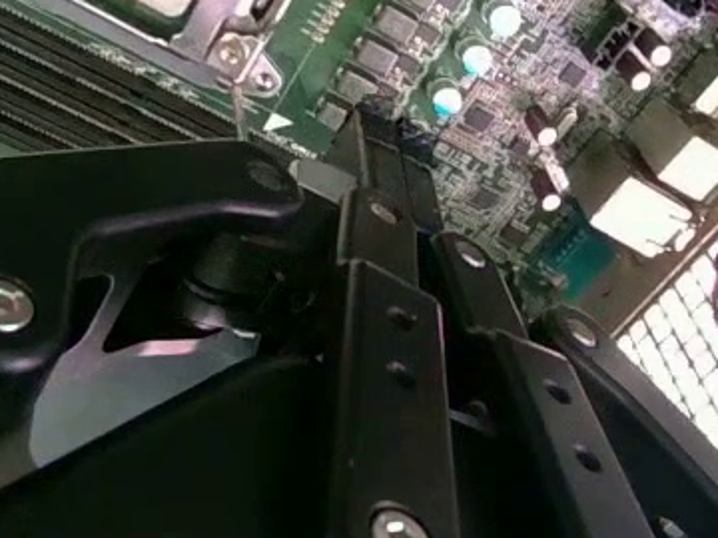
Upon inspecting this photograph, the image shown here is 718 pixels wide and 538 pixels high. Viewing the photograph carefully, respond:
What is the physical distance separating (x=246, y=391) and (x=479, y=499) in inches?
1.04

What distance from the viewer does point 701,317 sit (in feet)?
0.665

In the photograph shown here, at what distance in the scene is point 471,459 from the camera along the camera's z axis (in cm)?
8.9

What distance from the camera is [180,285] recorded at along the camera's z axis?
10.7cm

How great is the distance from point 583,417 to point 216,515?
45 millimetres

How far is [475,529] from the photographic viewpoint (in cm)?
7.9

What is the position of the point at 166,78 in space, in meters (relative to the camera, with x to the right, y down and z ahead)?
(-0.054, -0.053, 0.215)

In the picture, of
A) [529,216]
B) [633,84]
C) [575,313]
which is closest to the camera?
[575,313]

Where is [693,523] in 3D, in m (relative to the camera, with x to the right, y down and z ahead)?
(0.040, 0.030, 0.098)

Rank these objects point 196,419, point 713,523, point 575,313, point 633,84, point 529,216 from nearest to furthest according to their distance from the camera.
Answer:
point 196,419, point 713,523, point 575,313, point 633,84, point 529,216

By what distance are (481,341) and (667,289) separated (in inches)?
5.25

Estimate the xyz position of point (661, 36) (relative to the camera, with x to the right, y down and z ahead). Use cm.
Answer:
(7.9, -6.1, 20.6)

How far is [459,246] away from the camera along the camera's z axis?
127 millimetres

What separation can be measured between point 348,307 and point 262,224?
0.022 m

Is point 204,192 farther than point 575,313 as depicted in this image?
No

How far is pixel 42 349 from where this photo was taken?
69 mm

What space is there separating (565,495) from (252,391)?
0.105 feet

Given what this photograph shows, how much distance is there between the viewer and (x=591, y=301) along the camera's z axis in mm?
241

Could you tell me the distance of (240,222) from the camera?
0.338ft

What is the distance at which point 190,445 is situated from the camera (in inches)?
2.83

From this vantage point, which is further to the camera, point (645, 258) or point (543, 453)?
point (645, 258)

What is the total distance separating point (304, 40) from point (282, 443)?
154 millimetres

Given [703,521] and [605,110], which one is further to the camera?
[605,110]
